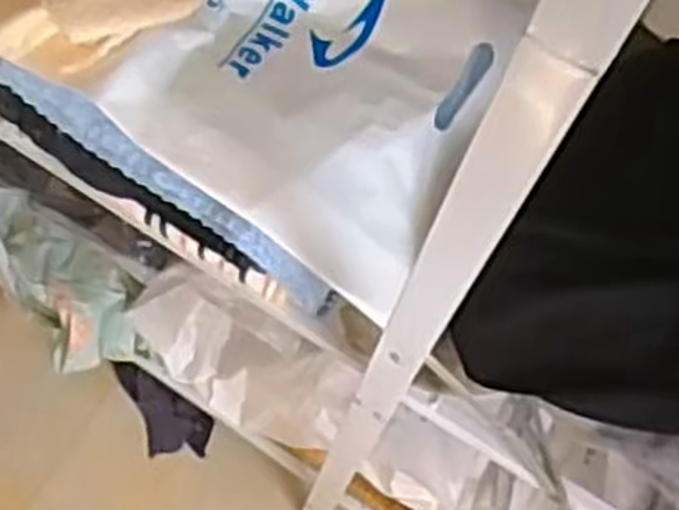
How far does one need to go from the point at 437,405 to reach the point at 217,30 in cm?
32.3

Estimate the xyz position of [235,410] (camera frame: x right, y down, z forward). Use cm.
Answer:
(-11.7, 17.2, 123.4)

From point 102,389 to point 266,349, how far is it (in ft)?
0.856

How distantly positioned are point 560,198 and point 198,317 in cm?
51.9

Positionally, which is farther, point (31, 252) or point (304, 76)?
point (31, 252)

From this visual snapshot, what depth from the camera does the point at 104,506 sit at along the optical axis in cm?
131.7

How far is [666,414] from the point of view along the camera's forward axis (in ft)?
2.607

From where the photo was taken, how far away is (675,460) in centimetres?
79.7

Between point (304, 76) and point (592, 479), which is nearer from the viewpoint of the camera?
point (304, 76)

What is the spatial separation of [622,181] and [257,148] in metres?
0.265

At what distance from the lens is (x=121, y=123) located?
75.9 cm

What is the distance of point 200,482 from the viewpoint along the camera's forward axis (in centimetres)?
133.0

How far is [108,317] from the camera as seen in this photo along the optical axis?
1.244 metres

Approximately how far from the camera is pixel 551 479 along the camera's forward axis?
816 millimetres

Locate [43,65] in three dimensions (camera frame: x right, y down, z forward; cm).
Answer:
(-21.3, -13.6, 77.2)

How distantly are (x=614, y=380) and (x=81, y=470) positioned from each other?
74.8 cm

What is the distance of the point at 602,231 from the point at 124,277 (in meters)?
0.600

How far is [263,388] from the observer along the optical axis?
1221 millimetres

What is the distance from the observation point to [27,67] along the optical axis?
778 mm

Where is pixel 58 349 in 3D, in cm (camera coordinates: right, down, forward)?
(-31.6, 10.7, 121.8)
